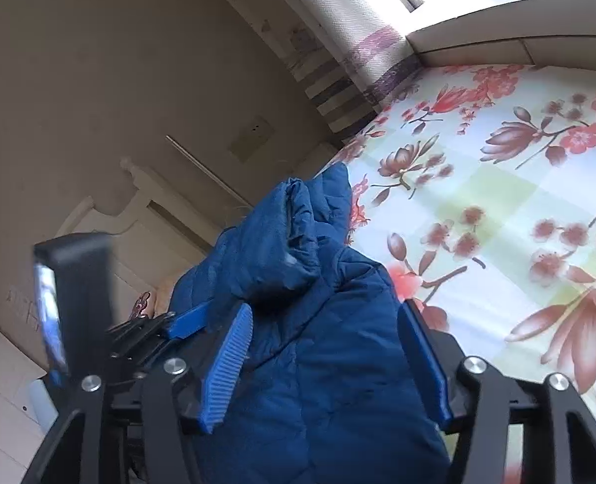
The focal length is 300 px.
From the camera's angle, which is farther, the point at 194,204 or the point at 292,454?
the point at 194,204

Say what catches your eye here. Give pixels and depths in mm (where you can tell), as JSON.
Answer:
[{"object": "beige wall", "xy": [79, 79]}, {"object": "patterned curtain", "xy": [327, 29], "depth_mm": 358}, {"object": "jacket", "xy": [327, 374], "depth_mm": 153}, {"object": "floral bedsheet", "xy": [547, 201], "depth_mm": 126}, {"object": "white headboard", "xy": [139, 201], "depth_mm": 1117}]

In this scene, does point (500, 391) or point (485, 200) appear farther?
point (485, 200)

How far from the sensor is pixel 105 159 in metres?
1.043

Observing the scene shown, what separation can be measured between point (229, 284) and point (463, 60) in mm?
380

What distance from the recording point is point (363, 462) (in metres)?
0.105

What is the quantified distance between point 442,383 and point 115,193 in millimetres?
1342

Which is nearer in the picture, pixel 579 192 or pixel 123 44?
pixel 579 192

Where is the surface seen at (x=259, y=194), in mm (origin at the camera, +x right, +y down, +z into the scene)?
(-151, -186, 1185)

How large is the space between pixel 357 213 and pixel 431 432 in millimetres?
219

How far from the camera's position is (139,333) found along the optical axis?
7.98 inches

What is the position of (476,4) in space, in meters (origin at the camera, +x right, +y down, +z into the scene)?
(0.197, -0.273, 0.223)

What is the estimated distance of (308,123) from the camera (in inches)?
42.66

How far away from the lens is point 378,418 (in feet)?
0.378

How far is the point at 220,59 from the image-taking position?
93.7 centimetres

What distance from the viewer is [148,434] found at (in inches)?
2.09

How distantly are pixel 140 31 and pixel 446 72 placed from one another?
1.105 metres

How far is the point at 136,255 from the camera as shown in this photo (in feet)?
3.993
